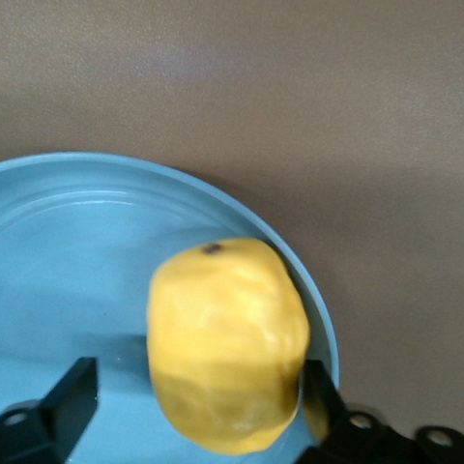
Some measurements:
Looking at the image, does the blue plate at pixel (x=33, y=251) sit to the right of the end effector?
No.
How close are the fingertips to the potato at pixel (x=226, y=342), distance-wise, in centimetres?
4.7 cm.
